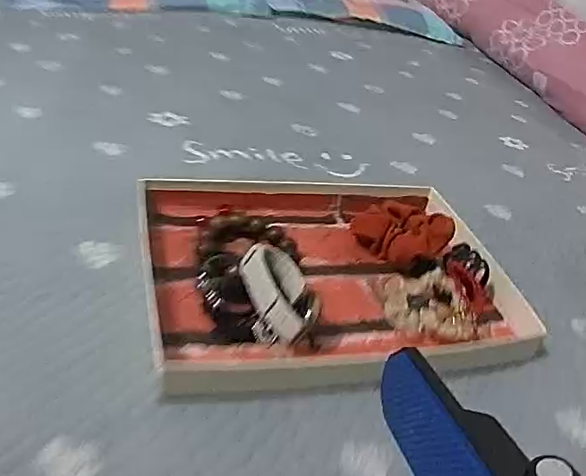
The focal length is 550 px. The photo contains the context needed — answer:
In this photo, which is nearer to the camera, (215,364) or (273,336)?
(215,364)

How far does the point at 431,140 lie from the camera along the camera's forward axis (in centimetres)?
85.8

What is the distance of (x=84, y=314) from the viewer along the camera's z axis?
0.41 meters

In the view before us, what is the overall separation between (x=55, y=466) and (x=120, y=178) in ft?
1.19

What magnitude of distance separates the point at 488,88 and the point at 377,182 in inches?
26.87

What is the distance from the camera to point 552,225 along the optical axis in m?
0.69

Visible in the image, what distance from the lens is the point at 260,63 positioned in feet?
3.43

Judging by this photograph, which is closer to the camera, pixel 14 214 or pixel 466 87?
pixel 14 214

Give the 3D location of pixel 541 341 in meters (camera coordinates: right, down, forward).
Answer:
(0.224, 0.091, 0.450)

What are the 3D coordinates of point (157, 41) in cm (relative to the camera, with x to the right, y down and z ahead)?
(-26.8, -40.4, 106.2)

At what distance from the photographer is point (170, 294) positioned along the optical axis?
17.41 inches

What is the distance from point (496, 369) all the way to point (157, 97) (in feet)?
2.03

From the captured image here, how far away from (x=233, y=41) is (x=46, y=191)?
737 millimetres

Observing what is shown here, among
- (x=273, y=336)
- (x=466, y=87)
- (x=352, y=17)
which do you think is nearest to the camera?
(x=273, y=336)

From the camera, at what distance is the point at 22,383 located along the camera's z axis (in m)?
0.34

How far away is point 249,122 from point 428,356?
0.49 meters

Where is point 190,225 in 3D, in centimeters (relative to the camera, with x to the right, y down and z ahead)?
(-9.9, -1.3, 53.0)

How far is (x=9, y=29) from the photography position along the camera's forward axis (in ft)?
3.31

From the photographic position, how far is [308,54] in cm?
116.2

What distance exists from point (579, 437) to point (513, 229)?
31.3cm

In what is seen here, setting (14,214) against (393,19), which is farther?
(393,19)

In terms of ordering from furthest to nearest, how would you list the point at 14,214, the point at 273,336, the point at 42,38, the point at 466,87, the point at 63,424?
the point at 466,87, the point at 42,38, the point at 14,214, the point at 273,336, the point at 63,424

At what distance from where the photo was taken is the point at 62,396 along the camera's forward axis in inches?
13.21
